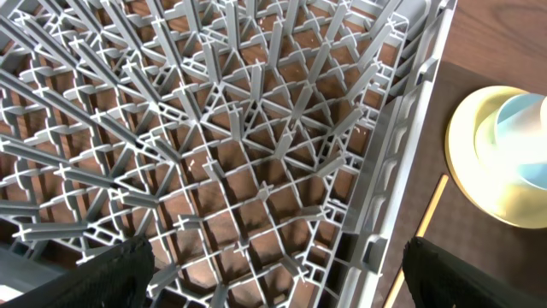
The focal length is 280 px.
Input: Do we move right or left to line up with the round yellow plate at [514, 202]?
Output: Right
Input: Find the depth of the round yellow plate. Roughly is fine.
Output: Roughly 35 centimetres
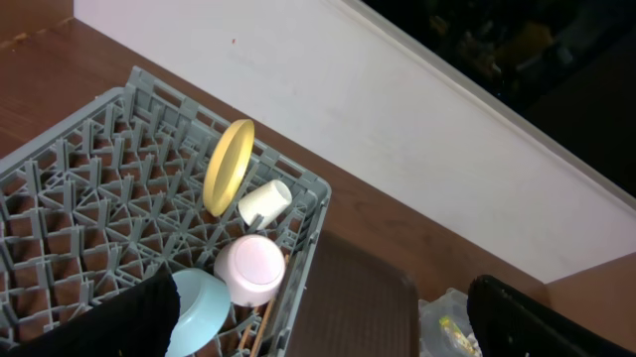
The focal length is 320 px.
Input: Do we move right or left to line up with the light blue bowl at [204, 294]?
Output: Left
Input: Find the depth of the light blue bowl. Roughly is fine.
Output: Roughly 43 centimetres
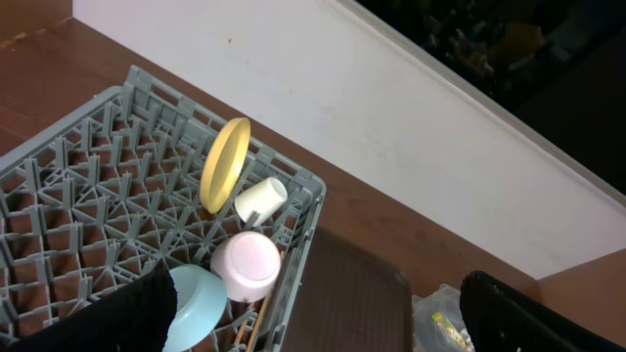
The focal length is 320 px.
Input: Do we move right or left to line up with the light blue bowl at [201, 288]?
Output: Left
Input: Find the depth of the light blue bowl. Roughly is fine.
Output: Roughly 43 centimetres
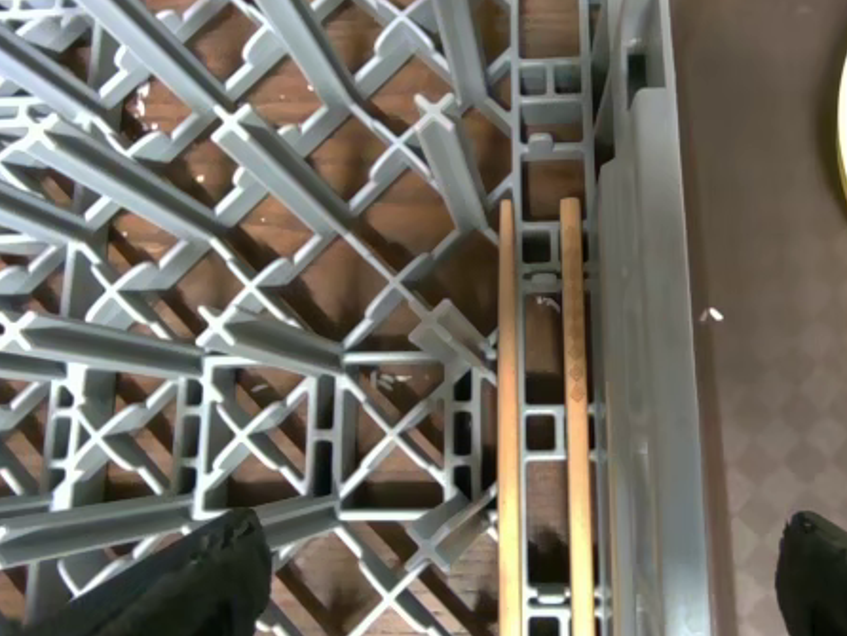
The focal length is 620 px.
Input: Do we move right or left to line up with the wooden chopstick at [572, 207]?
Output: Right
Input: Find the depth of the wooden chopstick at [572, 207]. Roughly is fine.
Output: Roughly 23 centimetres
